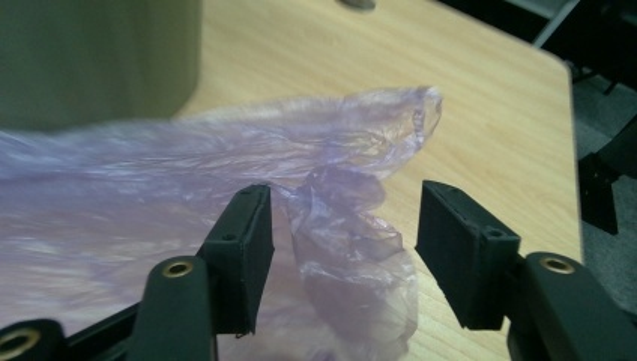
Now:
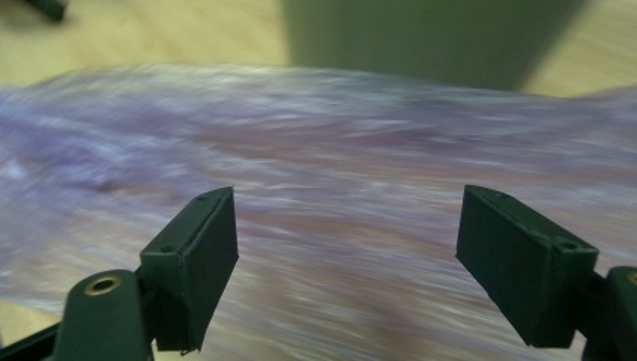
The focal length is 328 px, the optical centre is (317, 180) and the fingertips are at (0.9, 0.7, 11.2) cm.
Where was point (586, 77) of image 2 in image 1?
[244, 81]
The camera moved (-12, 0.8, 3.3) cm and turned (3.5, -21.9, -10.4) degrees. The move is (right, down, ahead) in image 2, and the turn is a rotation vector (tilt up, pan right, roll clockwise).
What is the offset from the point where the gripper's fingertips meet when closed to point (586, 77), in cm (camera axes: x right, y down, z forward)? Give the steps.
Match in image 1: (244, 81)
Lens distortion: small
Corrected for the turn = (244, 81) rotated by (-3.5, 21.9, 10.4) degrees = (388, 103)
Disparity in x = 388 - 586 = -198 px
Pixels from centre = 388 - 317 = 71 px
Depth = (focal length * move right - pixels from centre * move ahead) / disparity = (328 * (-12) - 71 * 3.3) / (-198) = (-3936 - 234.3) / (-198) = -4170.3 / (-198) = 21.1 cm
Right of the camera ≈ 17.5 cm
Down from the camera ≈ -6.7 cm
From the fingertips = (right, down, depth) - fingertips = (17.5, -6.7, 21.1) - (0.9, 0.7, 11.2) = (16.6, -7.4, 9.9) cm
Would closing now pinch that exact spot? no
